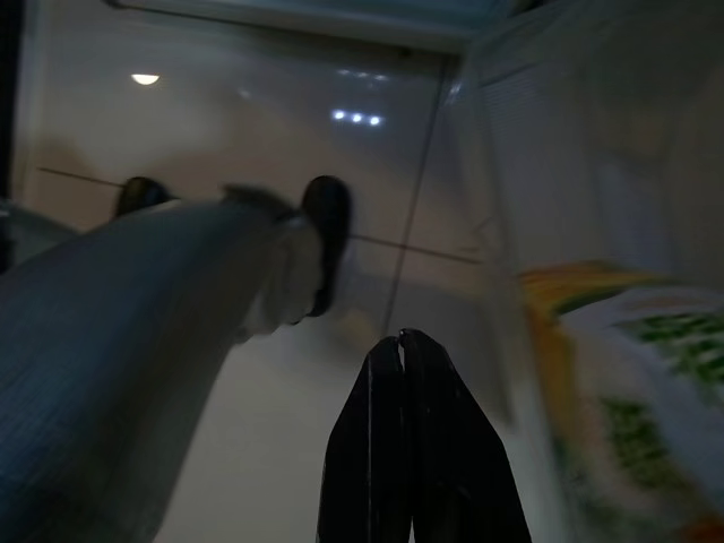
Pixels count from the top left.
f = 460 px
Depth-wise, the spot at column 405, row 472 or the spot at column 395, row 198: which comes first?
spot at column 405, row 472

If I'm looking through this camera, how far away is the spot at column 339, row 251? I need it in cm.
64.0

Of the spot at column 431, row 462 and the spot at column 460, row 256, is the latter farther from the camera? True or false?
True.

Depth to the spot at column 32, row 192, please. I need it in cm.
66.5

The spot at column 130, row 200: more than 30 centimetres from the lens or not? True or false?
True.

